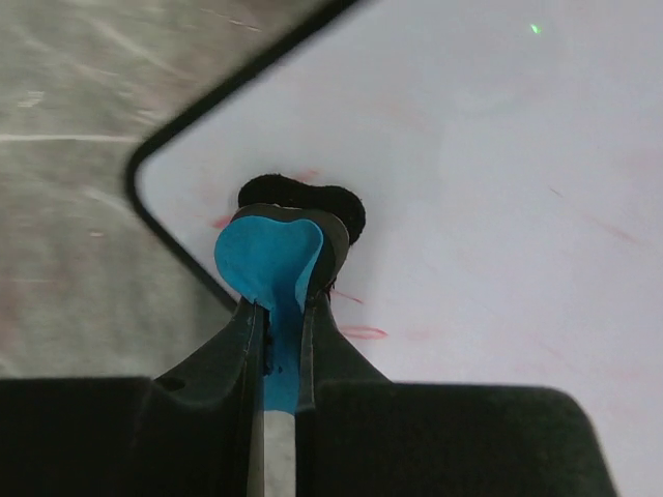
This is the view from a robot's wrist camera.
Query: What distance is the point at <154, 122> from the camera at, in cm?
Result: 14.9 centimeters.
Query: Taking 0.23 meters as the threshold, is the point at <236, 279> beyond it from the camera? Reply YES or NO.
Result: NO.
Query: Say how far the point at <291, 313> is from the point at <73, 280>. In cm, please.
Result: 8.2 centimeters.
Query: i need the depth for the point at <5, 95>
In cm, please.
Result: 12.9 centimeters.
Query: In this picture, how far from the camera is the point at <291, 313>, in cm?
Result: 12.2 centimeters.
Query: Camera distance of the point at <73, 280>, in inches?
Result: 5.8 inches.
